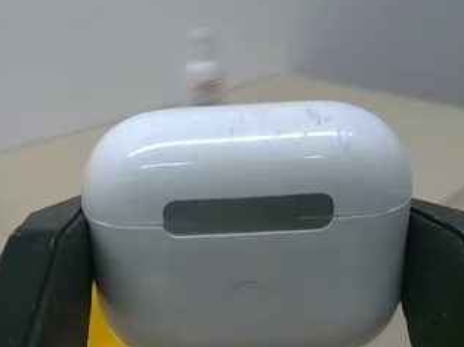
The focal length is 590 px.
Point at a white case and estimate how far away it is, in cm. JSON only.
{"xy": [246, 167], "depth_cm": 8.2}
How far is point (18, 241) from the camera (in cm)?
8.0
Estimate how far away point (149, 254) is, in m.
0.086
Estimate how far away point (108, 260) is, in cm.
8.8
